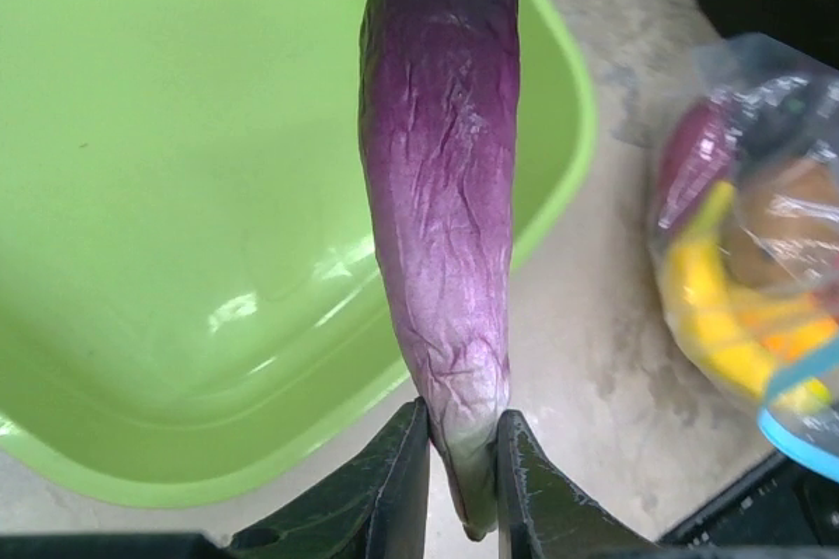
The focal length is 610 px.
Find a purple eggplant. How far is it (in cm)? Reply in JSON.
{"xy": [443, 189], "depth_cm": 13.6}
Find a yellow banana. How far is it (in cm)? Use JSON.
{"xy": [706, 301], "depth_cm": 32.5}
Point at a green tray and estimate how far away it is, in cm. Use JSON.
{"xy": [104, 259], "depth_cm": 26.1}
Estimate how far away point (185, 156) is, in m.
0.279
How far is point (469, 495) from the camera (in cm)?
8.9
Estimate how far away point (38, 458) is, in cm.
18.4
